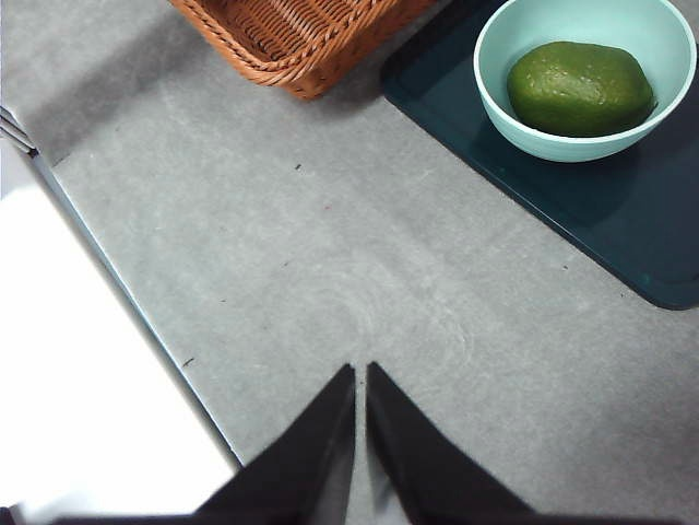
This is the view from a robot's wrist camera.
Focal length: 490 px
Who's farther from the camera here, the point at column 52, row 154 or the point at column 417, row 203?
the point at column 52, row 154
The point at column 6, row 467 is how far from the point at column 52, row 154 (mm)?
approximately 248 mm
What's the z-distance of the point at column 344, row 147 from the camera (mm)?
approximately 365 mm
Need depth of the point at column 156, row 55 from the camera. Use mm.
approximately 437 mm
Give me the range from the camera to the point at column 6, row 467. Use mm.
approximately 328 mm
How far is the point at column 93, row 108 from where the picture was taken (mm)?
approximately 429 mm
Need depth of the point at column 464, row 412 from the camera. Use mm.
approximately 284 mm
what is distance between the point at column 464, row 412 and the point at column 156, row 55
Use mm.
approximately 391 mm
